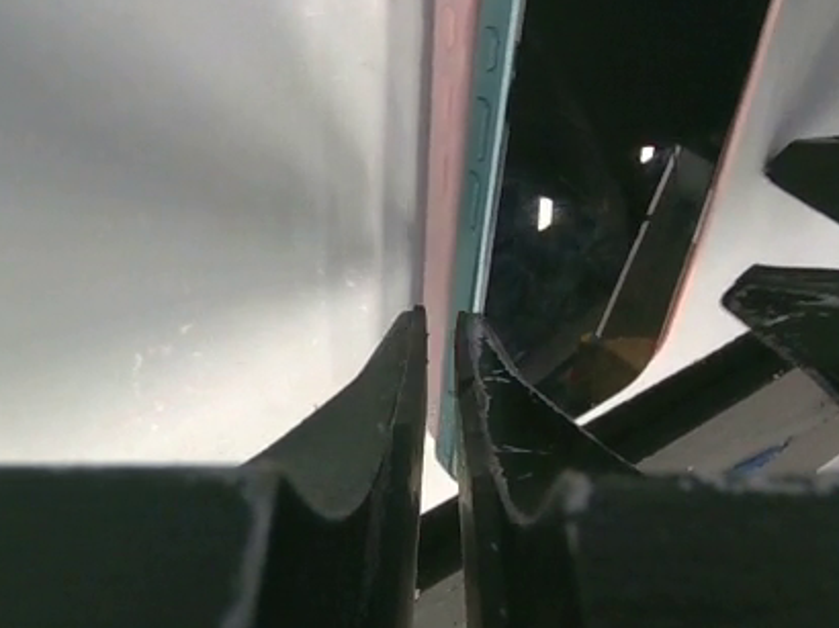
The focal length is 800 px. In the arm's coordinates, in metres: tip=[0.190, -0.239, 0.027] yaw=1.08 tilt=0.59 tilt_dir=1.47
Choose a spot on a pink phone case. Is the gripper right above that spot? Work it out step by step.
Pink phone case: at (453, 46)
Going straight down, the gripper lands at: (384, 268)
Gap right in the image ~ 0.012 m
Gap up in the image ~ 0.050 m
Image right, in the arm's axes = (cos(yaw), sin(yaw)) = (cos(1.08), sin(1.08)) = (0.471, 0.882)
Image up, in the arm's axes = (-sin(yaw), cos(yaw)) = (-0.882, 0.471)
Move = gap right * image right + gap up * image up = 0.012 * (0.471, 0.882) + 0.050 * (-0.882, 0.471) = (-0.038, 0.034) m
Goal = tip + move = (0.190, -0.239) + (-0.038, 0.034) = (0.152, -0.205) m
Length of the move = sqrt((-0.038)**2 + 0.034**2) = 0.051 m
Lined up (within 0.02 m)? 0.051 >= 0.02, so no
